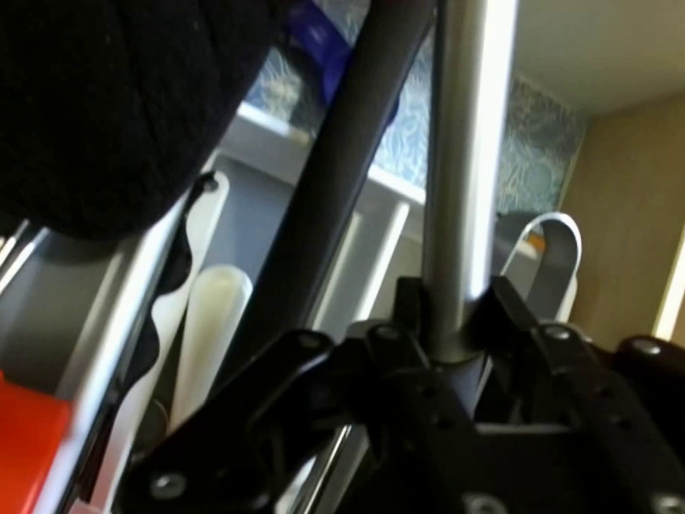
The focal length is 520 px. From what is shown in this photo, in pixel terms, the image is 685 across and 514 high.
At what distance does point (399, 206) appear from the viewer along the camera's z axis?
0.260 metres

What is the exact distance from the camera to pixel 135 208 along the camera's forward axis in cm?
19.4

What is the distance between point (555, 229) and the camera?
0.872 feet

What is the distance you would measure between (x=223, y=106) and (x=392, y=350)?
0.425ft

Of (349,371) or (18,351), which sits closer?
(349,371)

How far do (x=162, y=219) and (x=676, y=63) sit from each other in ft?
0.908

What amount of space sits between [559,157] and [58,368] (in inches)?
12.15

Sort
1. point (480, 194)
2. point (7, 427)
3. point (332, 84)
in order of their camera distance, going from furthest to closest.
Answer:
1. point (332, 84)
2. point (7, 427)
3. point (480, 194)

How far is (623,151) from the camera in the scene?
0.320m

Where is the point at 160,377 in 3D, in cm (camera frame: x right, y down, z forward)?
(-8.7, 5.8, 25.2)

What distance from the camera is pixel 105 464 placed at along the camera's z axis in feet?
0.768

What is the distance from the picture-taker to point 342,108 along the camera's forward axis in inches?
8.35

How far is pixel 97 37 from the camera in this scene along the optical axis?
0.188m

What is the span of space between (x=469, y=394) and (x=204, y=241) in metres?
0.144

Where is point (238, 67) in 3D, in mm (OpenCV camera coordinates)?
(-41, -75, 208)

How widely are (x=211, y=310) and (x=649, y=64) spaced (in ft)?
0.887

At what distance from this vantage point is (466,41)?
125 millimetres

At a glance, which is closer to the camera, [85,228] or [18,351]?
[85,228]

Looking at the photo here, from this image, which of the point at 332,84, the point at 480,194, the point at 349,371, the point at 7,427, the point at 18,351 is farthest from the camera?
the point at 332,84

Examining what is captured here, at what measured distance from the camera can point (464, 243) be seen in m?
0.146

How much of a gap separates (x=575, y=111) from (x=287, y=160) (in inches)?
8.07

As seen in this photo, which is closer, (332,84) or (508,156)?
(332,84)

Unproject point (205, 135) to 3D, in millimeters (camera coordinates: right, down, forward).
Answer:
(-53, -47, 202)
